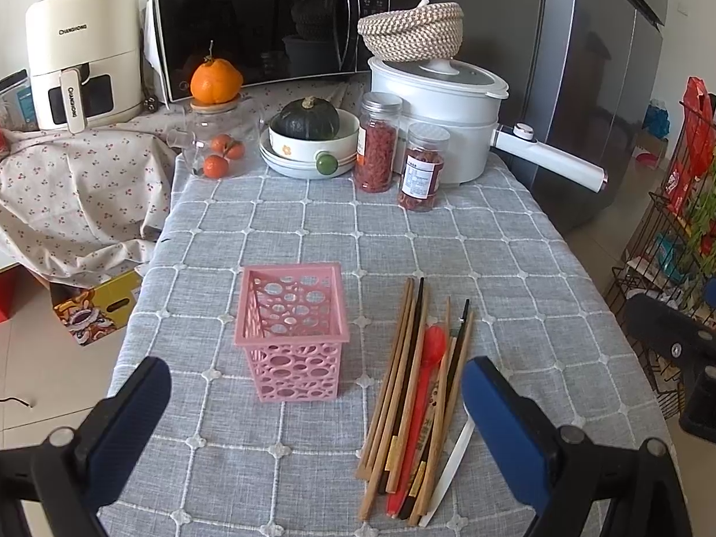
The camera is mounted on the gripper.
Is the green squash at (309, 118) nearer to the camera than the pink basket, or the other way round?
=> pink basket
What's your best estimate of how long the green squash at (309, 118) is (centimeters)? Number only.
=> 10
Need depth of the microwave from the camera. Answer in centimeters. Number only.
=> 52
